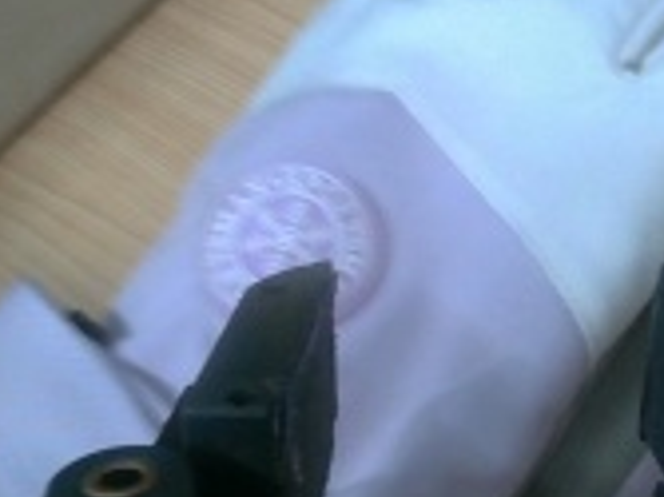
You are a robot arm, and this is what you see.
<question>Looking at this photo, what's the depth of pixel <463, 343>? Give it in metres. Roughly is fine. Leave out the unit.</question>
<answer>0.13</answer>
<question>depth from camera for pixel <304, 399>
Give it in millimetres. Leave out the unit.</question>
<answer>82</answer>
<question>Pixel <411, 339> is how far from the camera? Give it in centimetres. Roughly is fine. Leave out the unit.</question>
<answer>13</answer>
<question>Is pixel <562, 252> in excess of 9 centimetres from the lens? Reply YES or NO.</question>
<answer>YES</answer>
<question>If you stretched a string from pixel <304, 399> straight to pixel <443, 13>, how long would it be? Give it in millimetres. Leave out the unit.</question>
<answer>95</answer>
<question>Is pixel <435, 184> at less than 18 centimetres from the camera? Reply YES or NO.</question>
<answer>YES</answer>
